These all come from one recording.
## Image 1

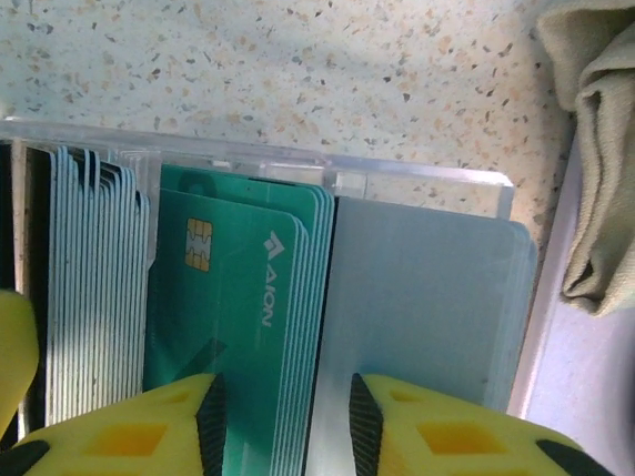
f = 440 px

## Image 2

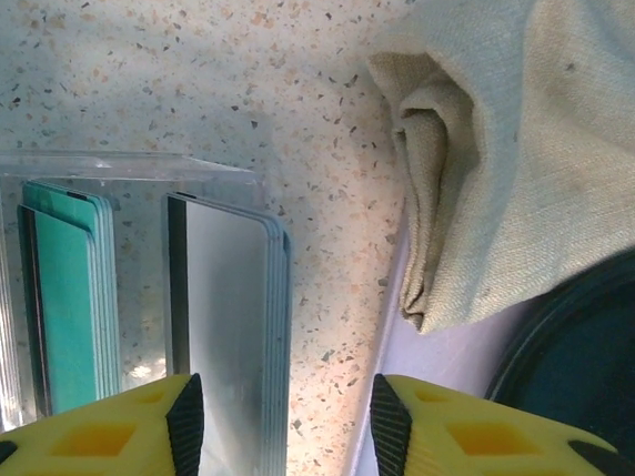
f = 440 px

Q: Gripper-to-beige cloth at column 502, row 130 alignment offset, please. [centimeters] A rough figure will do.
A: Right: 5 centimetres, up: 5 centimetres.
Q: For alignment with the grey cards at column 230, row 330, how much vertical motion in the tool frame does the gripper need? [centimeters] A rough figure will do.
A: Up: 1 centimetre.
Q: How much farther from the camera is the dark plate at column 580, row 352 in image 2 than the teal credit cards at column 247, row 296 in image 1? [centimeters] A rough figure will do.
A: 9 centimetres.
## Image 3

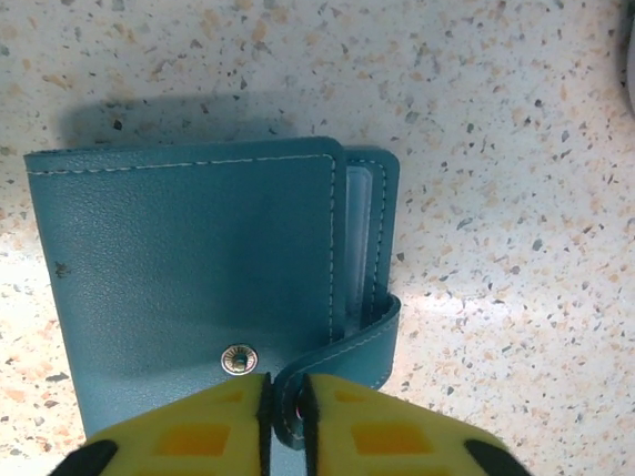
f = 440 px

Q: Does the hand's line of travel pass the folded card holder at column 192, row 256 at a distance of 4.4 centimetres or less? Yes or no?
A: Yes.
